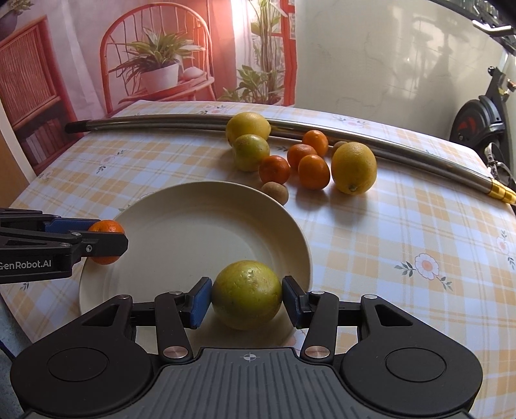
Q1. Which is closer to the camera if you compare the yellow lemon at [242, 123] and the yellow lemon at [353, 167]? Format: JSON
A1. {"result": "yellow lemon at [353, 167]"}

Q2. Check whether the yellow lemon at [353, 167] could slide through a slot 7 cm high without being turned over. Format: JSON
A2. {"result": true}

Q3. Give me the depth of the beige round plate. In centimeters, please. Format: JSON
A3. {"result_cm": 23.1}

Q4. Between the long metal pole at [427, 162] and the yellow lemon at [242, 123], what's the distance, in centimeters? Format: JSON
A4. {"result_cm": 27.3}

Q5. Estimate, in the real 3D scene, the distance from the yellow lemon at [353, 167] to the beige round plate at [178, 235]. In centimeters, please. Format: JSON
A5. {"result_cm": 19.2}

